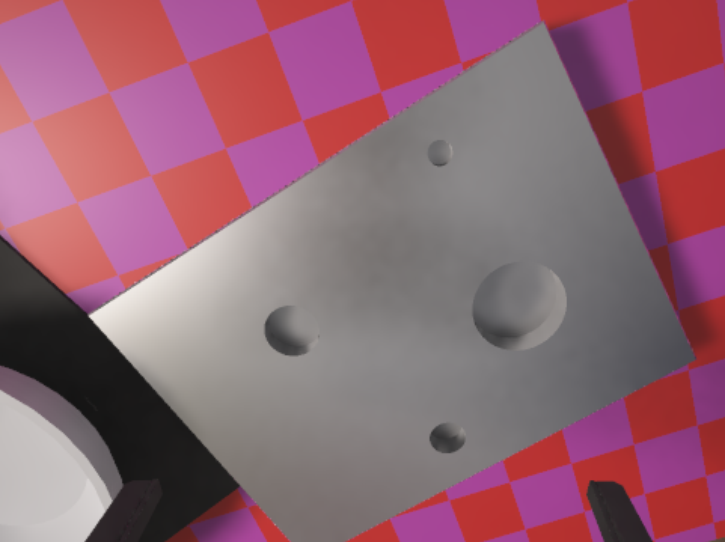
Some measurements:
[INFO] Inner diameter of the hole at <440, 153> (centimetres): 0.6 cm
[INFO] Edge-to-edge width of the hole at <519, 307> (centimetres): 2.7 cm
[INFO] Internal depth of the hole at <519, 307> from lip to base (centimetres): 1.0 cm
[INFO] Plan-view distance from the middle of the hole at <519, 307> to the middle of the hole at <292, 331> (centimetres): 6.5 cm
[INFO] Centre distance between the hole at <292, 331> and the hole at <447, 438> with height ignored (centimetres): 5.8 cm
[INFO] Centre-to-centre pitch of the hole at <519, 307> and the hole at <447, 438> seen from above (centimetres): 4.7 cm
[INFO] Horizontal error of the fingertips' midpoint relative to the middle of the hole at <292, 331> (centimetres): 2.9 cm
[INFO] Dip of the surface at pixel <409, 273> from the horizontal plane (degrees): 0°
